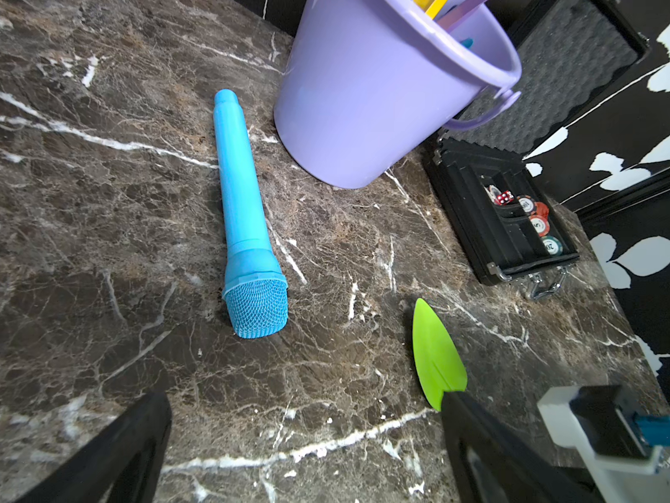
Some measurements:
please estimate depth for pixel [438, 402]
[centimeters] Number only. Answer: 29.3
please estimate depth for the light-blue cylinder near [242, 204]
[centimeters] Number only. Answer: 22.1
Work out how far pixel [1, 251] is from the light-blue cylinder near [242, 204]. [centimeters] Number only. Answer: 15.3
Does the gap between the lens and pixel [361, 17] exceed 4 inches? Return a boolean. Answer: true
